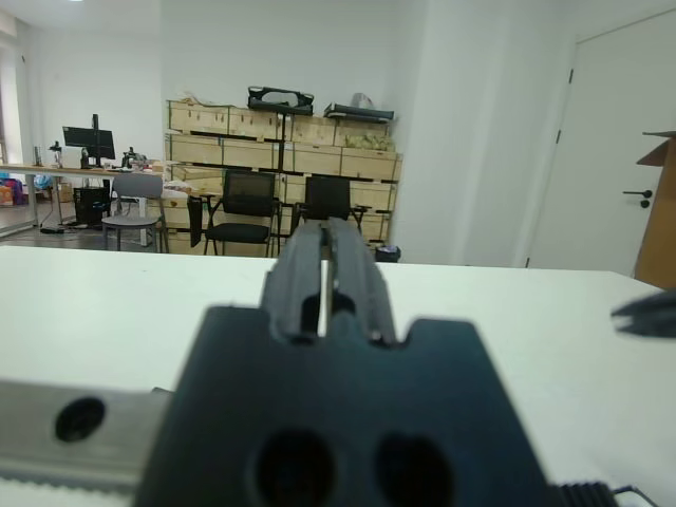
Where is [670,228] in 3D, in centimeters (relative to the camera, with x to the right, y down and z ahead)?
(200.3, -14.9, 170.8)

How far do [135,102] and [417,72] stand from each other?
9.649 ft

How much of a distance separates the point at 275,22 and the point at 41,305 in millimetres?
3473

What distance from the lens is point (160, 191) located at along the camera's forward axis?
2516 mm

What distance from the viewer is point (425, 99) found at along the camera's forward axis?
271.6cm

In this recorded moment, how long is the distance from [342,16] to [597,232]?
2941mm

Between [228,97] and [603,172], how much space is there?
3291 mm

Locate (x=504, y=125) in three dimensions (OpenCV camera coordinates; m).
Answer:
(1.644, -1.155, 2.765)

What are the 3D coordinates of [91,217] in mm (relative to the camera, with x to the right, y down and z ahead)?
(-2366, -392, 3222)

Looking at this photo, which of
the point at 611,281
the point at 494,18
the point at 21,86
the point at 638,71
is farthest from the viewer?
the point at 21,86

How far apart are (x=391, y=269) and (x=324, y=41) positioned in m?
3.198

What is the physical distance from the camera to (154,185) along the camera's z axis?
2.507 meters

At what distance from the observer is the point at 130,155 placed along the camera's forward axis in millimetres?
3069

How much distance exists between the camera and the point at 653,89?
196.2cm

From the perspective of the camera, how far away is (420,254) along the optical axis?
3.009m

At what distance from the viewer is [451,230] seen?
296.5 cm

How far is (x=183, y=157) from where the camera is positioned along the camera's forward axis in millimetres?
2884

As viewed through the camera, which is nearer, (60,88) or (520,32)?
(520,32)

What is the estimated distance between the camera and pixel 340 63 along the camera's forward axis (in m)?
3.099

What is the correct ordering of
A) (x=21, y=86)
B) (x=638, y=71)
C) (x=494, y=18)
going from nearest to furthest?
(x=638, y=71), (x=494, y=18), (x=21, y=86)

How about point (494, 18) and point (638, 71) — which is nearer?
point (638, 71)

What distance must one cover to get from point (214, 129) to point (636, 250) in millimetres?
3413

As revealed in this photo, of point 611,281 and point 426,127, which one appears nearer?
point 611,281
